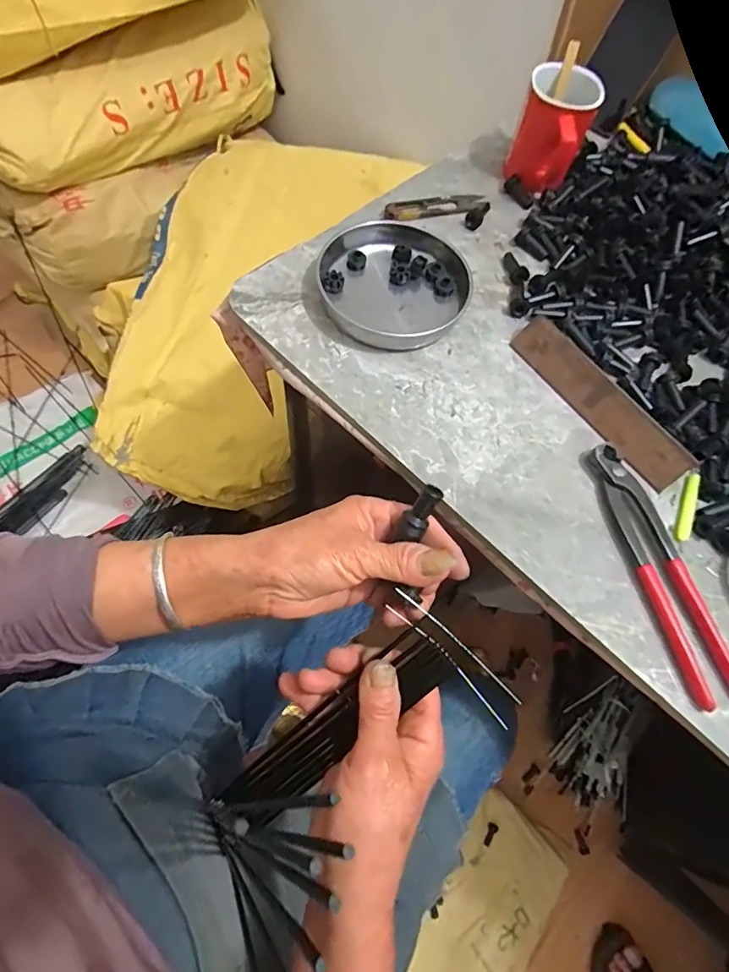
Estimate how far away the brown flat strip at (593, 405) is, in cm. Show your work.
Edges: (525, 326), (678, 479)
Physical size ~ 18.5 cm
Size in the image = sqrt((678 - 525)**2 + (479 - 326)**2) = 216 px
Focal length ~ 480 px
Depth = focal length * physical size / size in the image = 480 * 18.5 / 216 = 41.1 cm
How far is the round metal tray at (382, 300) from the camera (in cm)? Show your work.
Edges: (317, 283), (471, 283)
Physical size ~ 14.5 cm
Size in the image = 471 - 317 = 154 px
Depth = focal length * physical size / size in the image = 480 * 14.5 / 154 = 45.2 cm
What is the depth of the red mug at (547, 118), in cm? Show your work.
Edges: (577, 41), (508, 179)
Physical size ~ 16.4 cm
Size in the image = sqrt((577 - 508)**2 + (179 - 41)**2) = 154 px
Depth = focal length * physical size / size in the image = 480 * 16.4 / 154 = 51.1 cm
